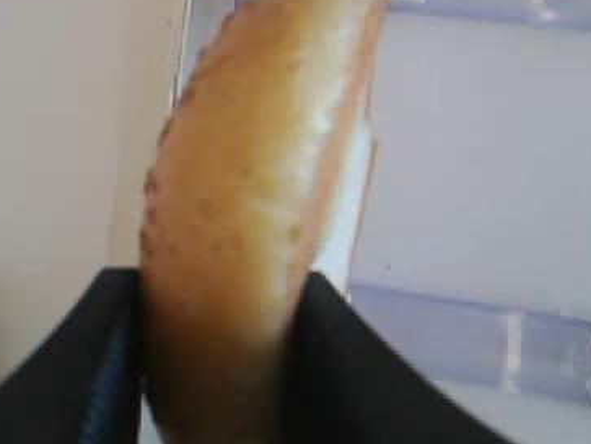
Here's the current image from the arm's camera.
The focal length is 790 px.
[request] Given the spot at pixel column 18, row 208 and the spot at pixel column 233, row 182, return the one farther from the camera.
[reply] the spot at pixel column 18, row 208
[request] Measure the straight-line distance from the spot at pixel column 38, row 313 to the spot at pixel column 18, row 208.
[reply] roughly 4.7 centimetres
[request] what is distance of the spot at pixel column 140, row 10 to the camera
[reply] roughly 33.4 centimetres
[request] How far do you reckon the spot at pixel column 103, row 88 is from the spot at pixel column 140, row 10?
[reply] roughly 3.8 centimetres
[request] Does the spot at pixel column 103, row 88 lie farther from the camera than the spot at pixel column 344, row 129? (yes/no)
[reply] yes
[request] What distance separates the spot at pixel column 166, row 80 from the camera?
[reply] roughly 33.6 centimetres
[request] Guess how far the spot at pixel column 38, row 313 is from the lens.
[reply] roughly 34.8 centimetres
